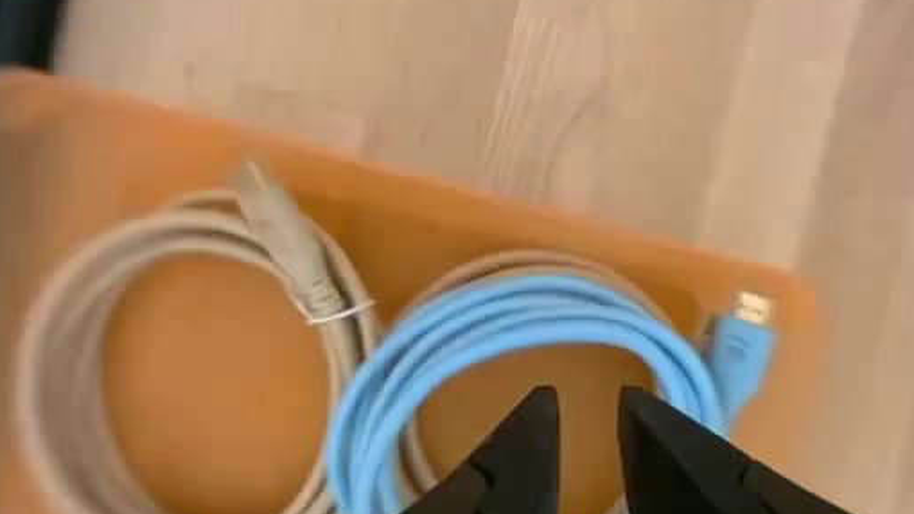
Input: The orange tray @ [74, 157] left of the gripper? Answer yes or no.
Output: yes
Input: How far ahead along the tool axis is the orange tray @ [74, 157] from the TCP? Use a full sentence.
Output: Moving straight along its axis, the tool tip reaches the level of the orange tray @ [74, 157] after 4.5 in.
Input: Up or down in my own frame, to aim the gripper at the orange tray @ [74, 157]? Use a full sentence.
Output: For pointing at the orange tray @ [74, 157], the required vertical shift in the gripper's own frame is up.
